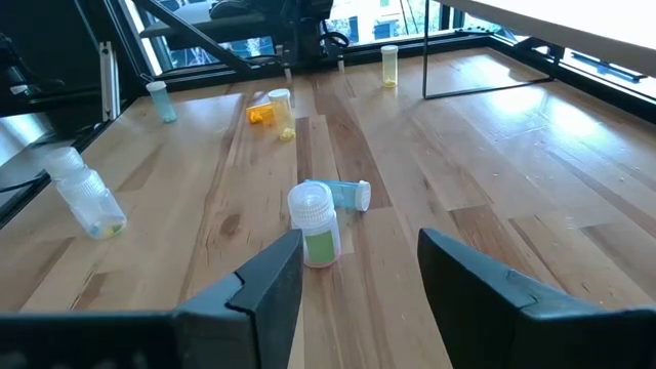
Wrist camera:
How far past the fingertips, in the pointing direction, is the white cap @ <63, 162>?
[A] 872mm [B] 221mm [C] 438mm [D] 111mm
[B]

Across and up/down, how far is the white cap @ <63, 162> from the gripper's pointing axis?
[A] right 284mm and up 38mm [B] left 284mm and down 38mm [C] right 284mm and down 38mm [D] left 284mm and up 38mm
[B]

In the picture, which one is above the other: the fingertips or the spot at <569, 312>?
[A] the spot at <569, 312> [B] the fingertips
[B]

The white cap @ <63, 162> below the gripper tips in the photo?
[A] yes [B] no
[B]

